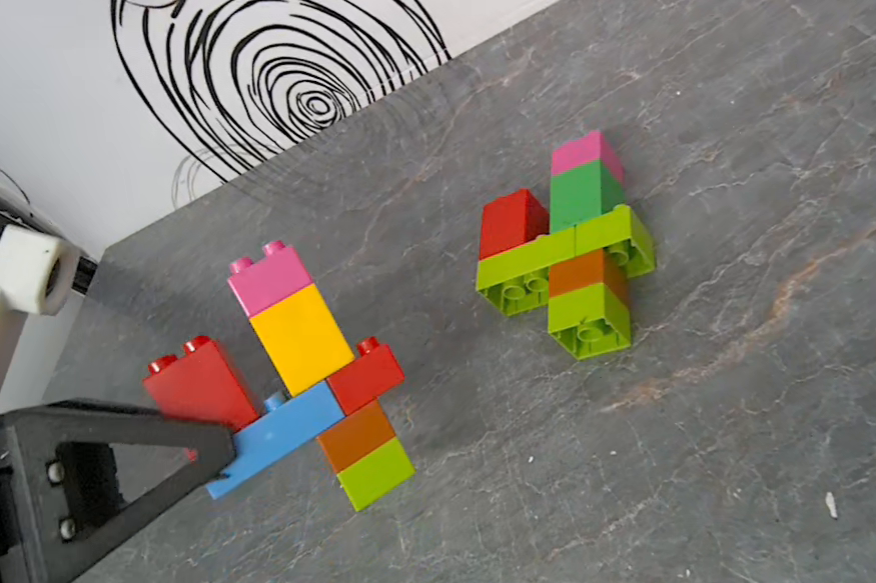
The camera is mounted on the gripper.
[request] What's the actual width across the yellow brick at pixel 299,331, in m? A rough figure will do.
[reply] 0.03
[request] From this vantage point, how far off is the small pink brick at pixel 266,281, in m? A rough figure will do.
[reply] 0.31
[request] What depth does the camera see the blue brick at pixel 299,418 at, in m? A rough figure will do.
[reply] 0.30
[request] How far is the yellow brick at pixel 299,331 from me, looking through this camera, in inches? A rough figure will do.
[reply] 12
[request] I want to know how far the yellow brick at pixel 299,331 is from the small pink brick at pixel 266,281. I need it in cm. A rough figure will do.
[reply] 3
